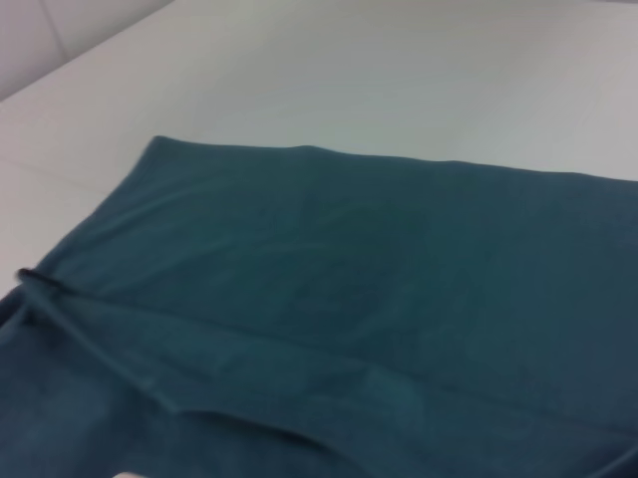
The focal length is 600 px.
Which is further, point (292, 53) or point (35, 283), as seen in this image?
point (292, 53)

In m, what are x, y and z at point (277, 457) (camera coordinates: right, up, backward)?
(-0.028, -0.126, -0.353)

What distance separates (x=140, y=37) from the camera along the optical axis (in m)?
0.941

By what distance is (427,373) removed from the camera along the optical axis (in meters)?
0.385

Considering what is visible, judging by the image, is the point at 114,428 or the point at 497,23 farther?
the point at 497,23

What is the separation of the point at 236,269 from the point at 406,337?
155 millimetres

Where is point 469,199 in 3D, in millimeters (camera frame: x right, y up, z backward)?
(123, 35, -515)

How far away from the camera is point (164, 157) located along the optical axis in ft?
2.078

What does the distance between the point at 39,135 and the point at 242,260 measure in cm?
38.0

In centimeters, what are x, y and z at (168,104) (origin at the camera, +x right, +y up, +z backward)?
(-19.2, 16.9, -74.8)

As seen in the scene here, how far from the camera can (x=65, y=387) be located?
41.2 cm

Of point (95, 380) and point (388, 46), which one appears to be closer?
point (95, 380)

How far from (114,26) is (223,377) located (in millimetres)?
744

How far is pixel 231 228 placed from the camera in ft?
1.740

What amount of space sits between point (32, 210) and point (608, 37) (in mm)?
648

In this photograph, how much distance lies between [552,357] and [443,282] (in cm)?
9.4

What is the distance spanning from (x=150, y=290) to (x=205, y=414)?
0.137 metres

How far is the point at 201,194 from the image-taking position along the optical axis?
0.573 meters

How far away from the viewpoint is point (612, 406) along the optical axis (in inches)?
13.85

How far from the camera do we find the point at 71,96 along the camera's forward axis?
80.2cm

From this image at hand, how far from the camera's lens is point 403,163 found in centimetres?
57.2

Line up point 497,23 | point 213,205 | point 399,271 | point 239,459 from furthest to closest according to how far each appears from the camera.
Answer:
point 497,23 → point 213,205 → point 399,271 → point 239,459

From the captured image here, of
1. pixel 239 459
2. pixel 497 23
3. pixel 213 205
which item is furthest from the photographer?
pixel 497 23
